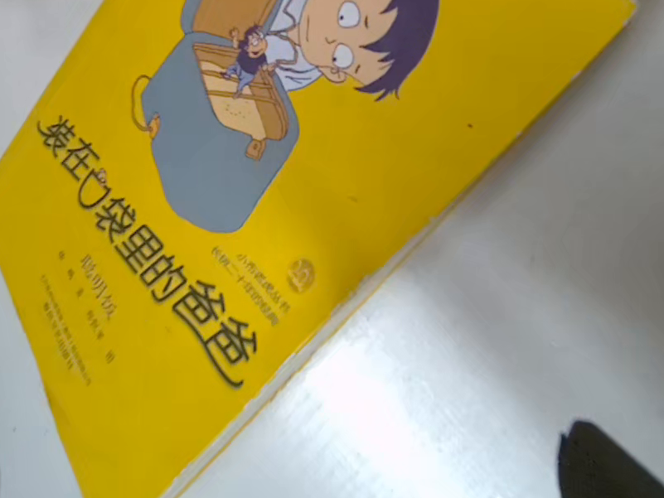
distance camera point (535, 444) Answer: 166 millimetres, roughly.
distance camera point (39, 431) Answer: 234 millimetres, roughly.
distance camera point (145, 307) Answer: 195 millimetres, roughly.
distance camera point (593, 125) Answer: 153 millimetres, roughly.
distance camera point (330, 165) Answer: 168 millimetres, roughly.
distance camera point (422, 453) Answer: 177 millimetres, roughly.
